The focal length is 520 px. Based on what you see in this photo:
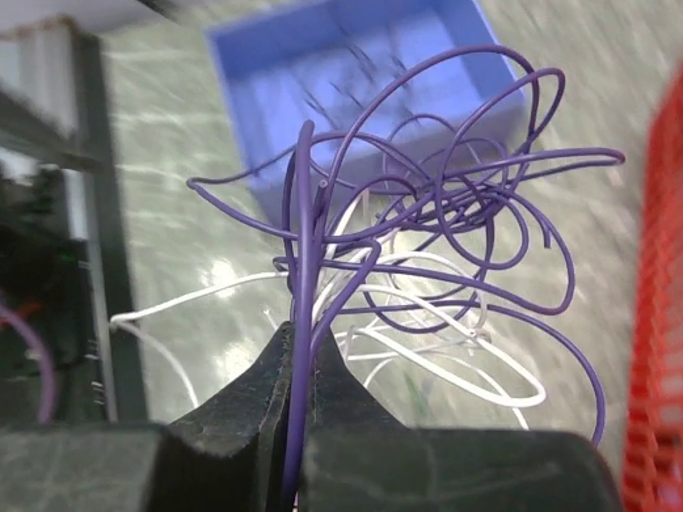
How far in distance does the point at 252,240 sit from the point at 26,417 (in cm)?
24.4

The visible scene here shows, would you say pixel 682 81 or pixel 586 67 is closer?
pixel 682 81

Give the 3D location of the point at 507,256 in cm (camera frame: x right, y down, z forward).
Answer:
(13.8, 0.0, 43.4)

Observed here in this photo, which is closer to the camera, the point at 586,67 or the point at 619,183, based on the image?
the point at 619,183

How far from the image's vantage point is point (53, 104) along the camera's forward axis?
536mm

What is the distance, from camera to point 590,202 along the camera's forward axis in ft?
1.45

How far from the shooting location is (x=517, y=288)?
424mm

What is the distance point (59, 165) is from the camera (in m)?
0.15

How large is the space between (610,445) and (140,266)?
1.352 feet

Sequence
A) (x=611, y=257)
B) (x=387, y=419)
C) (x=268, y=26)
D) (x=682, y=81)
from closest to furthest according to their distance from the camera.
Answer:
(x=387, y=419)
(x=682, y=81)
(x=611, y=257)
(x=268, y=26)

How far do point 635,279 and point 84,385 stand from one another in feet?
1.52

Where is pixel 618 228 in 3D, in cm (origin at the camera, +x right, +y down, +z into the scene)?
(22.8, -2.3, 43.2)

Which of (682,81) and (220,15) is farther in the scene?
(220,15)

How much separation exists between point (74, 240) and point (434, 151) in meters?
0.34

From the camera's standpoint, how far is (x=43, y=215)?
1.581 ft

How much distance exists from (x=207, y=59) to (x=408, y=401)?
15.61 inches

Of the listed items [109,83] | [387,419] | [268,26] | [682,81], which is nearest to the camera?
[387,419]

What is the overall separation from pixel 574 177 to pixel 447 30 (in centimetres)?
18.8

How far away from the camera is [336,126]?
0.49m

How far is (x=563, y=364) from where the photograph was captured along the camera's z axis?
15.76 inches

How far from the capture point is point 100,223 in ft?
1.60

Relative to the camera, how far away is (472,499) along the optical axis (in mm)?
31

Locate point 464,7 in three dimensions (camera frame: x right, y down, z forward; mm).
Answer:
(107, -216, 454)
